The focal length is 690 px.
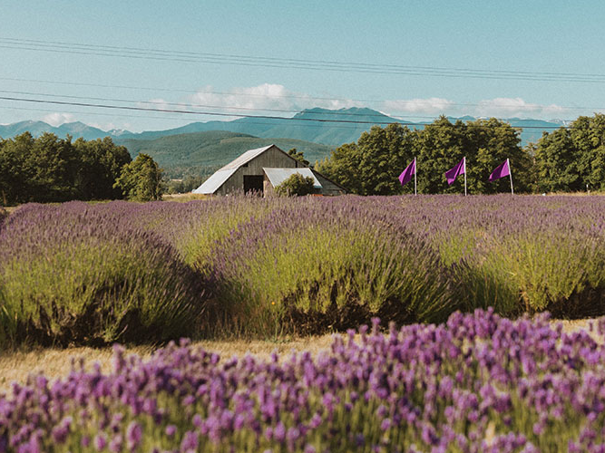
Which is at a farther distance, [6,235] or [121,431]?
[6,235]

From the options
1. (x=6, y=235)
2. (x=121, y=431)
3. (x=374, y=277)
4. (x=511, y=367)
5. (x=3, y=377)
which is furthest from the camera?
(x=6, y=235)

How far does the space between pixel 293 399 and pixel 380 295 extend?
2.69 metres

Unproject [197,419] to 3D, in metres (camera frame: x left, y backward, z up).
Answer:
(0.23, -1.55, -0.43)

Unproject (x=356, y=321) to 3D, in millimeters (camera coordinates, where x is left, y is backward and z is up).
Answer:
(-360, -4548, -623)

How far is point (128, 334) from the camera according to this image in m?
4.21

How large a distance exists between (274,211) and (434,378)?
4685 millimetres

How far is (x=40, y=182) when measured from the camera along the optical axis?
189ft

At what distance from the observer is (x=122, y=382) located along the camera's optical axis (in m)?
1.70

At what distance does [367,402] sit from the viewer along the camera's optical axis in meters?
1.89

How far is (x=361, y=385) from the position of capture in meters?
1.88

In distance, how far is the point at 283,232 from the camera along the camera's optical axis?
16.4 feet

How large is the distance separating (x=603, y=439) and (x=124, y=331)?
3116 mm

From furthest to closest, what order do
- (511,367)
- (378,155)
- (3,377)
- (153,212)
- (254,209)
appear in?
(378,155) → (153,212) → (254,209) → (3,377) → (511,367)

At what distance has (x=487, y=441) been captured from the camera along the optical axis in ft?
4.85

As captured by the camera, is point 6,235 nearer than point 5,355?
No

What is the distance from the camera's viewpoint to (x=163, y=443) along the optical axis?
1.53 meters

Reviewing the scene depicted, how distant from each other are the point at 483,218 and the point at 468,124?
171 ft

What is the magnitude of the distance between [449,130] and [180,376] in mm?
57951

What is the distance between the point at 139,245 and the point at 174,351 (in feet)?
8.81

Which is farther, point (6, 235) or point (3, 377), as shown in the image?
point (6, 235)

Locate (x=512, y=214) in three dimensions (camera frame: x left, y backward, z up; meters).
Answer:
(-2.82, -9.19, 0.16)

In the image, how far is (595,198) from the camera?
1819 centimetres
